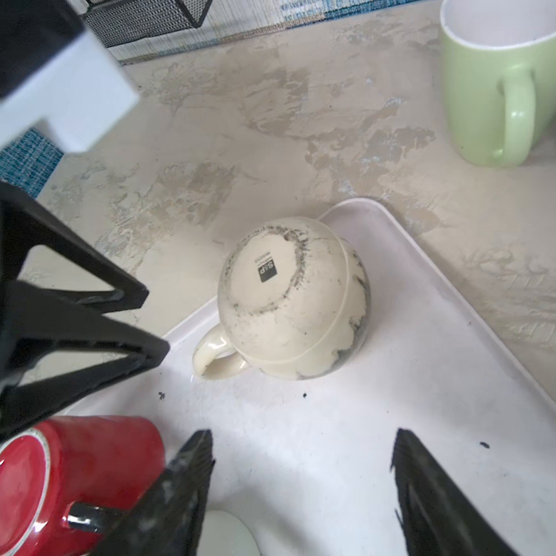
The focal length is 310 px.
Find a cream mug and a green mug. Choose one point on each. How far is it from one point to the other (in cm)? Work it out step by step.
Cream mug: pixel (294, 286), depth ≈ 17.0 cm
Green mug: pixel (532, 43), depth ≈ 15.9 cm
Offset in the image plane ≈ 16.8 cm
Depth offset = 17.0 - 15.9 = 1.1 cm
Straight-line distance = sqrt(offset in the image plane^2 + depth offset^2) = sqrt(16.8^2 + 1.1^2) = 16.8 cm
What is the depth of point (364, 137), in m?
0.31
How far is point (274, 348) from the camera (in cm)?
17.3
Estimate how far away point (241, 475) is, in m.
0.23
